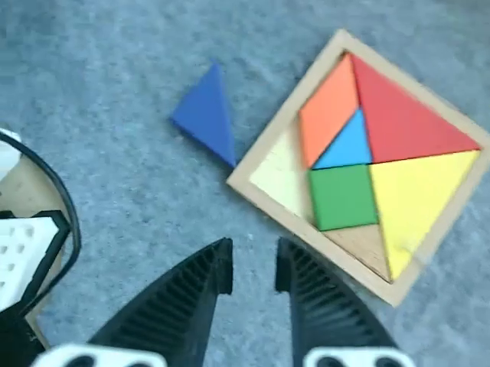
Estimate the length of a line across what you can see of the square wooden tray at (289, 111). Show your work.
True span ≈ 12.0 cm
Edges: (283, 105), (449, 226)
Apparent span = √((449 - 283)² + (226 - 105)²) = 205 px
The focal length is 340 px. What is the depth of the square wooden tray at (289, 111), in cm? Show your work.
Distance = focal length × true span / apparent span = 340 × 12.0 / 205 = 19.9 cm
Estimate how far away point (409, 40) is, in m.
0.218
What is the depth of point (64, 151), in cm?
20.1
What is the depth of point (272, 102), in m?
0.211
